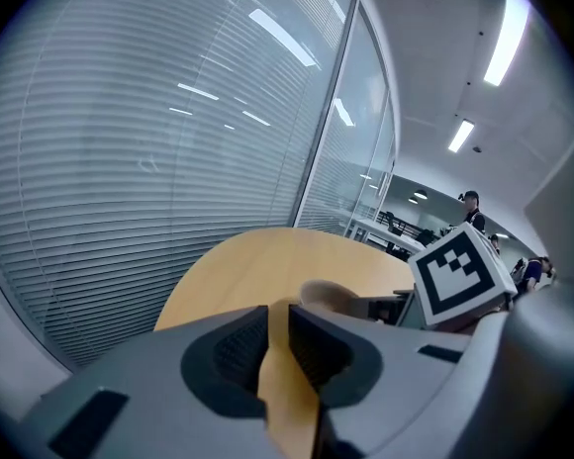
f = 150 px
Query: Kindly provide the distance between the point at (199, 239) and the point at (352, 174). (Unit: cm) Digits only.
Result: 122
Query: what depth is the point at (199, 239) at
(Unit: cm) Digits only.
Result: 42
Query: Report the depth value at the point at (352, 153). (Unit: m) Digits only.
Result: 1.01
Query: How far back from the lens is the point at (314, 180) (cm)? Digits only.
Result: 78
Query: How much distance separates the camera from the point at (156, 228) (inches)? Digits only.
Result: 12
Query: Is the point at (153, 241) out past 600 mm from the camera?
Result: no
